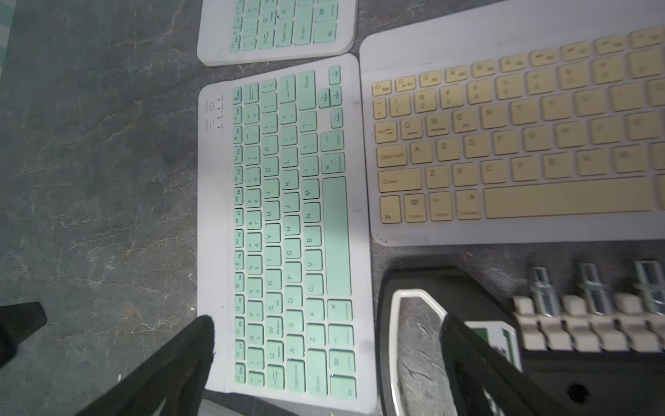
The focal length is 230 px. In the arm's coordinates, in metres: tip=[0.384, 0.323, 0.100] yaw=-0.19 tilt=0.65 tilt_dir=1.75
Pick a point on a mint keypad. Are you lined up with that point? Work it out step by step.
Mint keypad: at (284, 216)
Where the gripper would land if lowered straight down: (357, 289)
Gap right in the picture ≈ -0.061 m
Gap up in the picture ≈ 0.052 m
Picture right, in the arm's axes = (cos(yaw), sin(yaw)) = (cos(-0.19), sin(-0.19)) = (0.982, -0.189)
Picture up, in the arm's axes = (-sin(yaw), cos(yaw)) = (0.189, 0.982)
Move = gap right * picture right + gap up * picture up = -0.061 * (0.982, -0.189) + 0.052 * (0.189, 0.982) = (-0.050, 0.063) m
Target = tip + move = (0.384, 0.323) + (-0.050, 0.063) = (0.334, 0.386) m
Length of the move = sqrt((-0.050)^2 + 0.063^2) = 0.080 m
Lined up (within 0.02 m)? 0.080 >= 0.02, so no
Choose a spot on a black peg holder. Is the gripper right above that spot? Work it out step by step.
Black peg holder: at (547, 381)
Where the gripper would land if lowered straight down: (357, 289)
Gap right in the picture ≈ 0.111 m
Gap up in the picture ≈ -0.040 m
Picture right, in the arm's axes = (cos(yaw), sin(yaw)) = (cos(-0.19), sin(-0.19)) = (0.982, -0.189)
Picture up, in the arm's axes = (-sin(yaw), cos(yaw)) = (0.189, 0.982)
Move = gap right * picture right + gap up * picture up = 0.111 * (0.982, -0.189) + (-0.040) * (0.189, 0.982) = (0.101, -0.060) m
Target = tip + move = (0.384, 0.323) + (0.101, -0.060) = (0.485, 0.263) m
Length of the move = sqrt(0.101^2 + (-0.060)^2) = 0.117 m
Lined up (within 0.02 m)? 0.117 >= 0.02, so no
